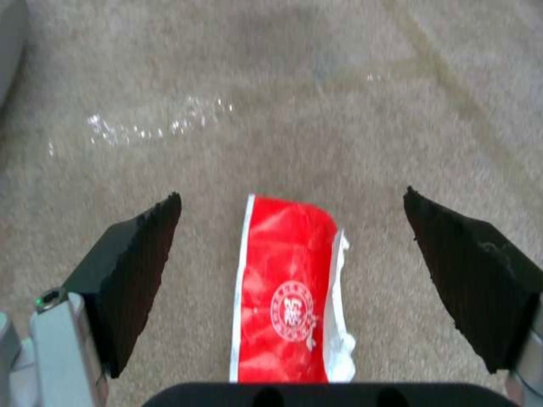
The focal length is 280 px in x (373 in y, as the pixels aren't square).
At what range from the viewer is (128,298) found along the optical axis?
8.5 centimetres

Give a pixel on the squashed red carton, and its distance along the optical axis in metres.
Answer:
(286, 294), 0.249 metres

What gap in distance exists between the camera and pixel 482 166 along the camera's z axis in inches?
14.65

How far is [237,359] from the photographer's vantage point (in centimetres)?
22.6

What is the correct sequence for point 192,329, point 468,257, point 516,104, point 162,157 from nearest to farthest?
point 468,257, point 192,329, point 162,157, point 516,104

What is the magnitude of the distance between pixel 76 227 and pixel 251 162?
7.26 inches

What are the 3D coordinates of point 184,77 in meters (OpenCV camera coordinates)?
(-0.116, -0.127, 0.365)

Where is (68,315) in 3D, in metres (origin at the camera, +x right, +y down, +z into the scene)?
(-0.050, 0.020, 0.067)

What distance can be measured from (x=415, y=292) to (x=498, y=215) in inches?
6.08

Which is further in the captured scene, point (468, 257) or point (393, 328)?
point (393, 328)

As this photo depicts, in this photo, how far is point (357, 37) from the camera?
450 mm

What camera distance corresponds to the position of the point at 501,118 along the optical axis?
1.377 ft

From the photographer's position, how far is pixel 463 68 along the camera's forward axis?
0.46 metres

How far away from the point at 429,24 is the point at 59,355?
623mm

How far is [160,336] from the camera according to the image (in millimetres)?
237

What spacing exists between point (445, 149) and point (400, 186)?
0.10m

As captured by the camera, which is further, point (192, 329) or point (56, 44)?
point (56, 44)

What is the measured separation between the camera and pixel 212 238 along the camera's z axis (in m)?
0.28
